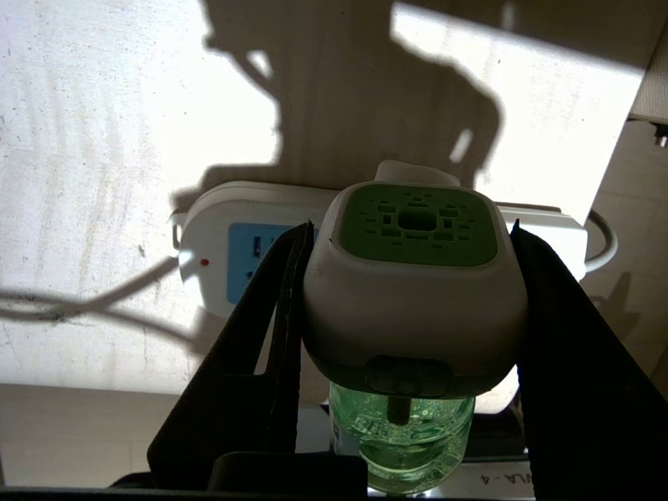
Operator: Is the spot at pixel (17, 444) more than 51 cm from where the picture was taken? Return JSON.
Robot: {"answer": true}
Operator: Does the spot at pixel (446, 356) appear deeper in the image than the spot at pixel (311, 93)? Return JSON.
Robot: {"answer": false}
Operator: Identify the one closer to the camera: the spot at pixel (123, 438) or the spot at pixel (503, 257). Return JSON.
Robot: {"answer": "spot at pixel (503, 257)"}
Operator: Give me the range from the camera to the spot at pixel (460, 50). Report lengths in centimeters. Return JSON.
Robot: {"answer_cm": 18.7}
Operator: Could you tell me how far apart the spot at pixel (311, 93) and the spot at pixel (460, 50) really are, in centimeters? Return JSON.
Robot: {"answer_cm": 6.5}
